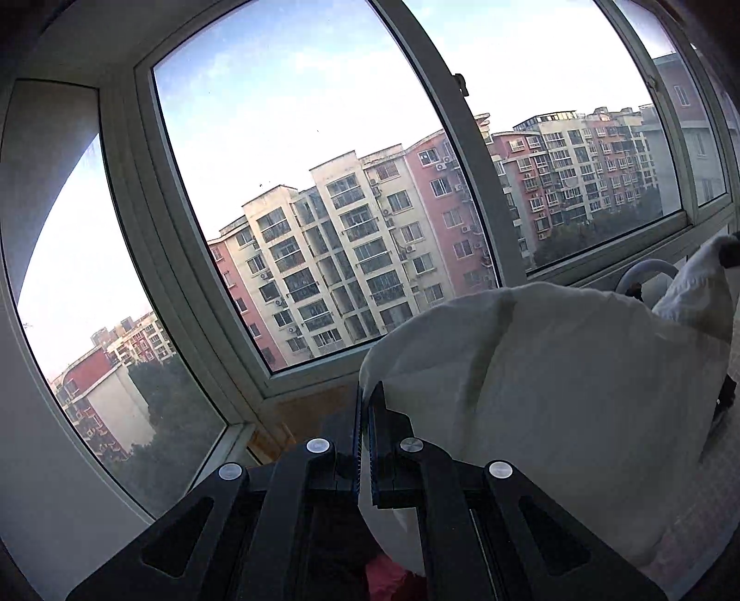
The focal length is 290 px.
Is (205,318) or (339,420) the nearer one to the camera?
(339,420)

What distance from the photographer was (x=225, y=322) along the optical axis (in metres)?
0.592

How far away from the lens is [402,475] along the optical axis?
68 millimetres

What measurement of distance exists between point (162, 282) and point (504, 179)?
0.786 meters

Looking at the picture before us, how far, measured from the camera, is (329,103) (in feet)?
1.474

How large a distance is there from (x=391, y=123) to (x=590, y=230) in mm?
544

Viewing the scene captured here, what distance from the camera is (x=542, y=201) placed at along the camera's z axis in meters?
0.518

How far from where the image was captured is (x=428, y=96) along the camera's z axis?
0.435 metres

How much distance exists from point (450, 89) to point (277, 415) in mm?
829

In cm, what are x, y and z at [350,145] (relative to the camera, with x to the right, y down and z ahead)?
(-2.9, -32.5, 48.4)

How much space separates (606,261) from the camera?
1.646ft

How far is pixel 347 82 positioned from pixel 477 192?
0.344 m

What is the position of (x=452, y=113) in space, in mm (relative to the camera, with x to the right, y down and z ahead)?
(165, -382, 427)

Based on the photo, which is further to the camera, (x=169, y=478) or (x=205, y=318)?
(x=205, y=318)

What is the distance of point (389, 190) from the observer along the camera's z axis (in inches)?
20.23

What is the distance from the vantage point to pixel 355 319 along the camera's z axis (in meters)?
0.609

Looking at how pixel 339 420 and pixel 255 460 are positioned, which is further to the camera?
pixel 255 460

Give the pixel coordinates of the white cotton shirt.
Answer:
[555,407]
